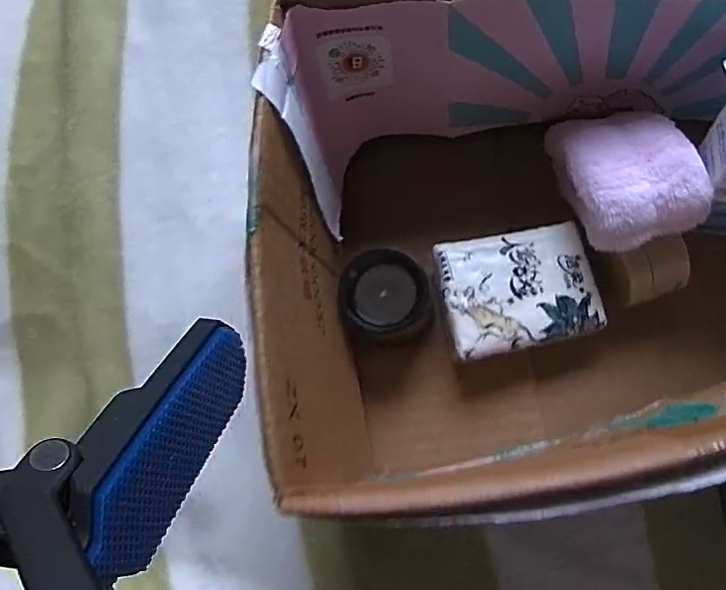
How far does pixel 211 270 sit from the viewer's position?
0.883 ft

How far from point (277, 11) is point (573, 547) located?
0.789 ft

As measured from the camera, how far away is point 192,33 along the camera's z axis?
28.3cm

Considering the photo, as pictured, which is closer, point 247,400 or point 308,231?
point 308,231

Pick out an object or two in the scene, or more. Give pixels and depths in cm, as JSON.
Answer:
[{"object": "pink towel", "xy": [626, 177], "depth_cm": 21.1}, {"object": "brown cardboard box", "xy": [325, 421], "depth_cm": 19.3}]

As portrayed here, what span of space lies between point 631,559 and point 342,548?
0.121 metres

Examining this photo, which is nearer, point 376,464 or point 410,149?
point 376,464

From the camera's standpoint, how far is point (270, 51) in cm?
19.1

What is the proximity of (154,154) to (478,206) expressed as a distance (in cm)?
15.4

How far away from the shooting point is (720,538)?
0.229m

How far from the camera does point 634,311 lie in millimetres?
250

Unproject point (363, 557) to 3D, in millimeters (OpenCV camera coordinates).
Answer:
(-5, 109, 237)

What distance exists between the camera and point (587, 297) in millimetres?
234

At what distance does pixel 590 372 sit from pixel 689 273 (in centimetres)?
5.9

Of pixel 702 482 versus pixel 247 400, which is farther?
pixel 247 400

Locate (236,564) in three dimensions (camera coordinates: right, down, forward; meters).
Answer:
(-0.058, 0.117, 0.242)

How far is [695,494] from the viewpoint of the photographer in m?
0.235

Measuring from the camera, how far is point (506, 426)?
24.4 cm
